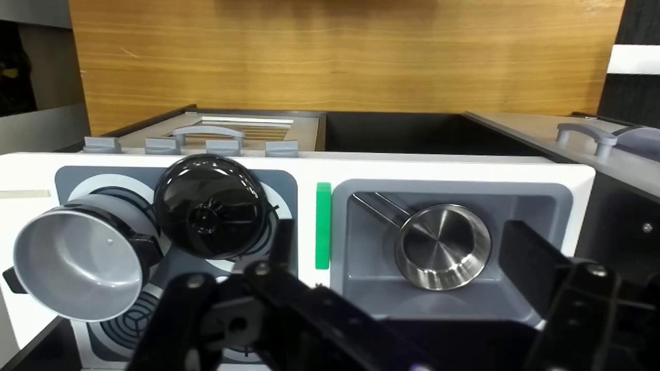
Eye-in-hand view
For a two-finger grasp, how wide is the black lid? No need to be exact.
12 cm

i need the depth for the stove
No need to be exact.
40 cm

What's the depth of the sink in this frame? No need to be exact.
40 cm

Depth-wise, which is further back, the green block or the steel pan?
The steel pan

